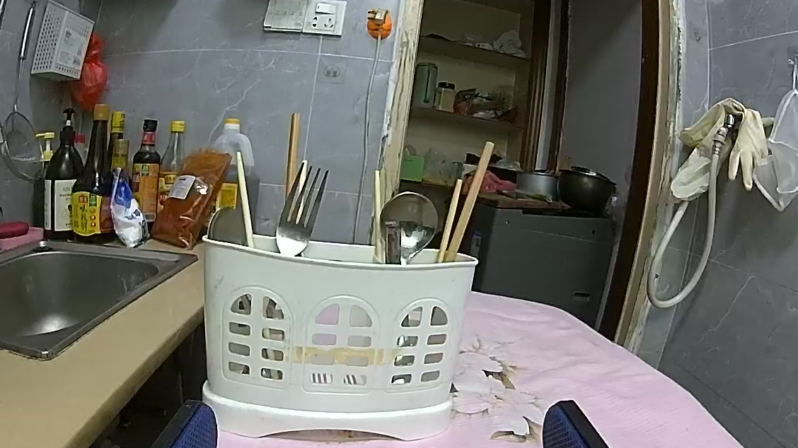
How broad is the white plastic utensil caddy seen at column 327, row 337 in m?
0.171 metres
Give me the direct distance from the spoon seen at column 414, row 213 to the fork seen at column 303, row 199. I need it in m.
0.079 metres
